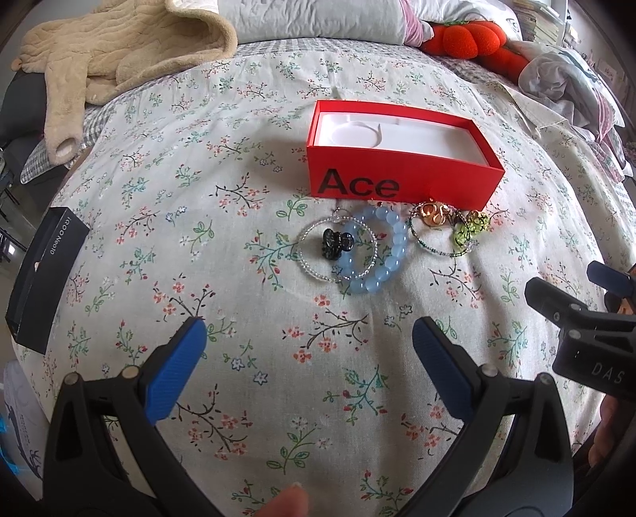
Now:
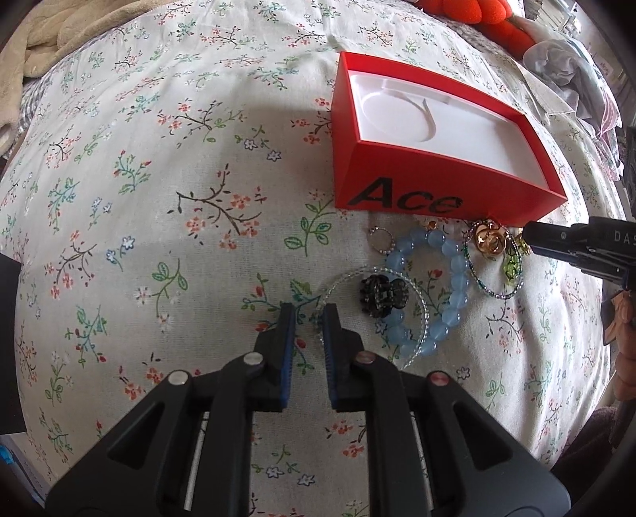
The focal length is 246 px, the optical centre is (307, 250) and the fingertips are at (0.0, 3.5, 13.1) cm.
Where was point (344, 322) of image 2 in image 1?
[308, 260]
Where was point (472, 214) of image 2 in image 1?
[415, 196]
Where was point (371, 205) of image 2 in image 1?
[334, 193]
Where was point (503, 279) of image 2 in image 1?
[452, 245]
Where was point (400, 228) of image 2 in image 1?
[357, 208]
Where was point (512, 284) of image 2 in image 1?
[461, 249]
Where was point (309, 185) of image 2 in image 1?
[298, 185]
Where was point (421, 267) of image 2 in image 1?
[370, 232]
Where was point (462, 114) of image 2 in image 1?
[411, 129]
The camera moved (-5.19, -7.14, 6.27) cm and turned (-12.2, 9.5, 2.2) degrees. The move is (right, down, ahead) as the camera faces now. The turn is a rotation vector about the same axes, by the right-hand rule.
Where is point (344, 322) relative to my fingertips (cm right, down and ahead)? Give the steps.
Same point in image 1: (308, 260)
Lens distortion: small
Without the rotation = (308, 260) rotated by (12.2, -9.5, -2.2) degrees = (266, 208)
Disparity in y = 208 - 322 = -114 px
Pixels from centre = 208 - 250 = -42 px
Depth = (focal length * move down - pixels from centre * move ahead) / disparity = (246 * (-7.14) - (-42) * 6.27) / (-114) = (-1756.44 - (-263.34)) / (-114) = -1493.1 / (-114) = 13.1 cm
Right of the camera: about 2.1 cm
Down from the camera: about 4.0 cm
From the fingertips = (right, down, depth) - fingertips = (2.1, 4.0, 13.1) - (0.0, 3.5, 13.1) = (2.1, 0.5, 0.0) cm
Between the fingers? maybe
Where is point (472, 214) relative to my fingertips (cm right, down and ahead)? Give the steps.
Same point in image 1: (415, 196)
Lens distortion: too large to triangulate
Depth: about 14.1 cm
Right of the camera: about 11.4 cm
Down from the camera: about -2.5 cm
From the fingertips = (right, down, depth) - fingertips = (11.4, -2.5, 14.1) - (0.0, 3.5, 13.1) = (11.4, -6.0, 1.0) cm
Between the fingers? no
